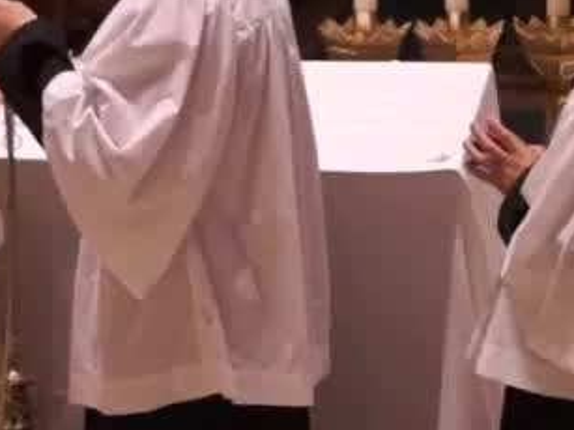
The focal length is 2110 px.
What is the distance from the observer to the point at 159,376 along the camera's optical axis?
3144 millimetres

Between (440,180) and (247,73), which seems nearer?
(247,73)

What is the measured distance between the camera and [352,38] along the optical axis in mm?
4667

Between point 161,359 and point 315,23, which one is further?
point 315,23

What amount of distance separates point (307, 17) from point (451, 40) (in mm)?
6666

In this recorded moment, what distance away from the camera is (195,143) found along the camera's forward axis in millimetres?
3015

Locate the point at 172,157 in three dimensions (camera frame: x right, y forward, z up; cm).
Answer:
(-16, 302, 8)

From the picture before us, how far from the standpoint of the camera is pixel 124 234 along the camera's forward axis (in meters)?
3.05

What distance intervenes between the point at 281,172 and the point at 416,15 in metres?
8.74

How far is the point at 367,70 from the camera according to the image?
4.37 meters

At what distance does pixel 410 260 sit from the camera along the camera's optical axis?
3672mm

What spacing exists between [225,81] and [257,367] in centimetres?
45

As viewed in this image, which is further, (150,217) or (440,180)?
(440,180)

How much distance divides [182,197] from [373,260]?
72 cm

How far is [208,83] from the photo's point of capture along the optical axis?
301cm

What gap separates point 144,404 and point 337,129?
91cm

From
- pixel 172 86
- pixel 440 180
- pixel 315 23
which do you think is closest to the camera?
pixel 172 86

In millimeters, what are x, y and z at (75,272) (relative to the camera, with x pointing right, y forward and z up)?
(-354, 3536, -95)

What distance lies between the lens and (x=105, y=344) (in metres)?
3.15

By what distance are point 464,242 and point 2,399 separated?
0.84 m

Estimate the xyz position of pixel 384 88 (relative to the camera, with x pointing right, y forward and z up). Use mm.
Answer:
(194, 4201, 252)

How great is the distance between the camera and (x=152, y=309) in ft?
10.2

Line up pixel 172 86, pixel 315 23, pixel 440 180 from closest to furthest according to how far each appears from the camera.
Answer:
1. pixel 172 86
2. pixel 440 180
3. pixel 315 23
